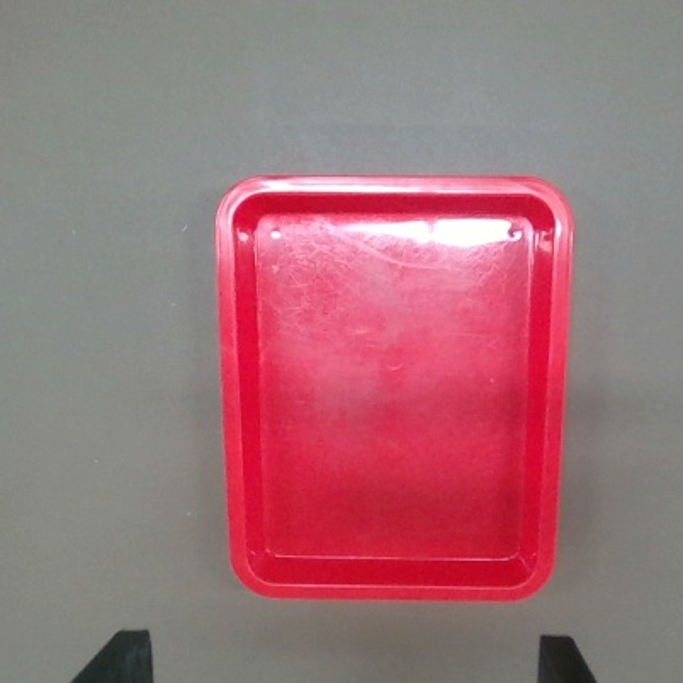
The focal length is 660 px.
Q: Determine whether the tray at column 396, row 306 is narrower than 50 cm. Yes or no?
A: yes
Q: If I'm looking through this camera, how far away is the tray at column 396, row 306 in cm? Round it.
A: 52 cm
